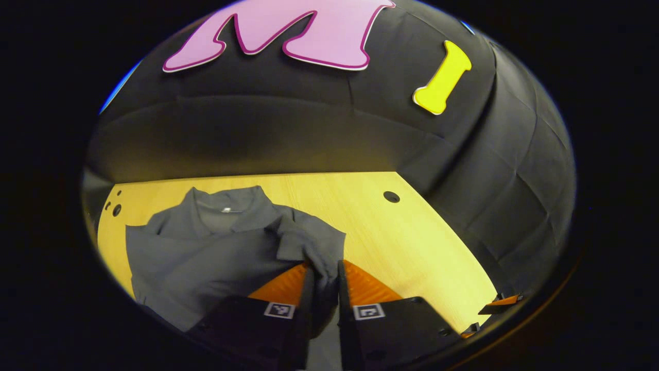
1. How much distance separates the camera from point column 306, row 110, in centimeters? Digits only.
26
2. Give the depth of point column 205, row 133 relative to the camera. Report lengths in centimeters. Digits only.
23
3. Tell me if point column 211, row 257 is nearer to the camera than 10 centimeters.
no
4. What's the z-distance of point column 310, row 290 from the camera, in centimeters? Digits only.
9
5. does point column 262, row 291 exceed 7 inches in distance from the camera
no
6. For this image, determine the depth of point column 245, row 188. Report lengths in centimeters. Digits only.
34
